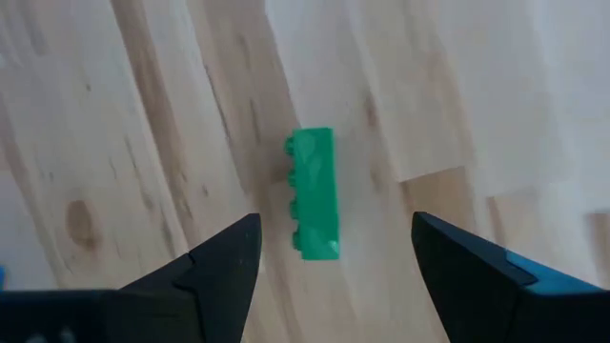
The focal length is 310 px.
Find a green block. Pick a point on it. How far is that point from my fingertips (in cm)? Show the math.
Where the fingertips would meet: at (340, 225), depth ≈ 10.9 cm
Green block: at (310, 144), depth ≈ 14.6 cm
Forward = object depth - fingertip depth = 14.6 - 10.9 = 3.7 cm
Right of the fingertips ≈ -1.1 cm
Down from the fingertips ≈ -3.2 cm
Distance = √(forward² + right² + down²) = √(3.7² + (-1.1)² + (-3.2)²) = 5.0 cm
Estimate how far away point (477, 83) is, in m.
0.165
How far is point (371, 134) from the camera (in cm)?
17.3
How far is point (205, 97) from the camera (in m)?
0.178
